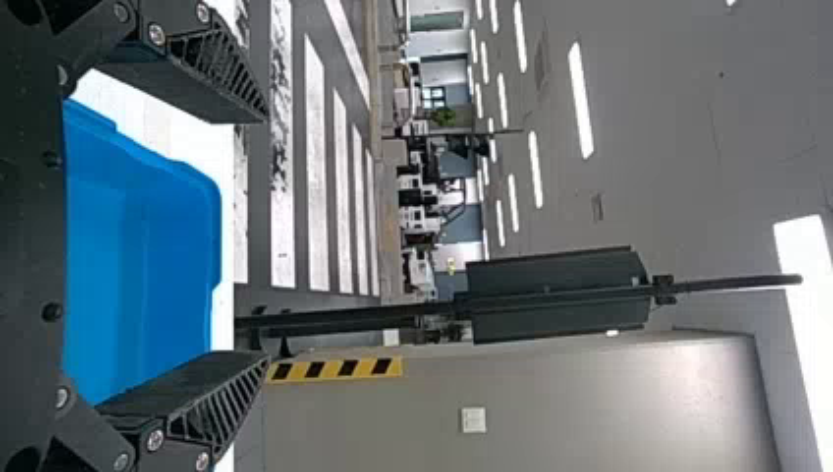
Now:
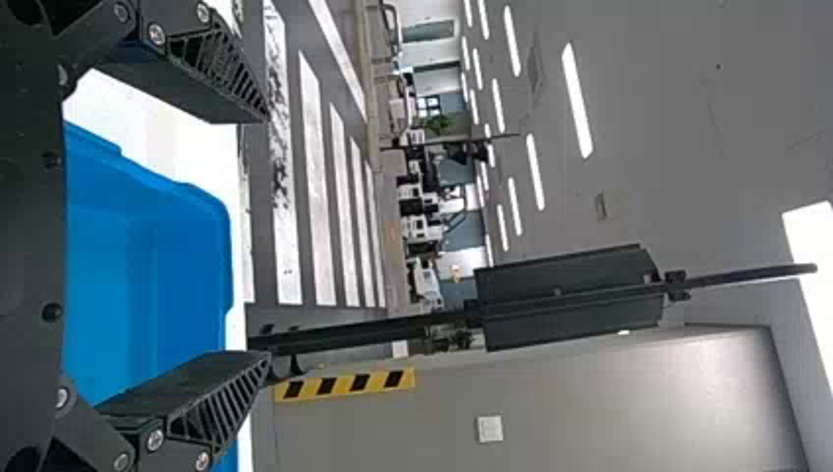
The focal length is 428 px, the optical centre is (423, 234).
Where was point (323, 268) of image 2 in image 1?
[318, 253]
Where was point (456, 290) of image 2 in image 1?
[450, 282]
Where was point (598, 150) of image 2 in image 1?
[598, 151]
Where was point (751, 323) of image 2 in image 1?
[736, 331]
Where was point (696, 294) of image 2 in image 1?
[682, 298]
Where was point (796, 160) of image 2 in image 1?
[791, 172]
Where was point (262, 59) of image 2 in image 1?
[266, 42]
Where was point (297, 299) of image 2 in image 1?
[290, 283]
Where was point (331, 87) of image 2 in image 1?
[335, 73]
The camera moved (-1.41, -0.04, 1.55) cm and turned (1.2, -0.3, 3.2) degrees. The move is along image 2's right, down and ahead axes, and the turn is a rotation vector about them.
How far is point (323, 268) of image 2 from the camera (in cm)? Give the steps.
In image 1: (318, 253)
Lens distortion: small
Corrected for the turn = (318, 253) rotated by (-1.2, 0.3, -3.2) degrees = (322, 268)
Shift in x = 322 - 323 = -1 px, too small to triangulate
Estimated depth ≈ 365.7 cm
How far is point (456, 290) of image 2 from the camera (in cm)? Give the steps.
In image 1: (450, 282)
Lens distortion: small
Corrected for the turn = (450, 282) rotated by (-1.2, 0.3, -3.2) degrees = (455, 289)
Shift in x = 455 - 456 = -1 px, too small to triangulate
Estimated depth ≈ 810.0 cm
